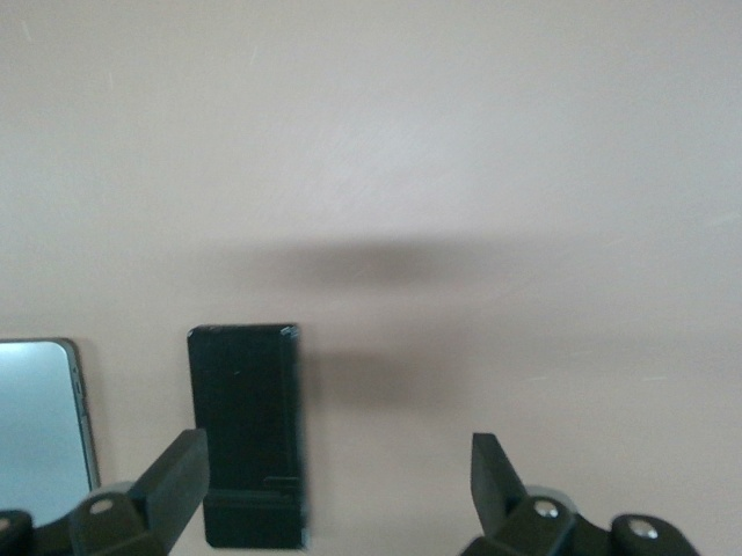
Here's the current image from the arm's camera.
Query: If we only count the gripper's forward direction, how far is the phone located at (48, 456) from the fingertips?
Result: 134 mm.
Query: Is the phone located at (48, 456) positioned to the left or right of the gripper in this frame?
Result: Left.
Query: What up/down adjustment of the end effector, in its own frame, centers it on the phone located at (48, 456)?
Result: Down by 77 mm.
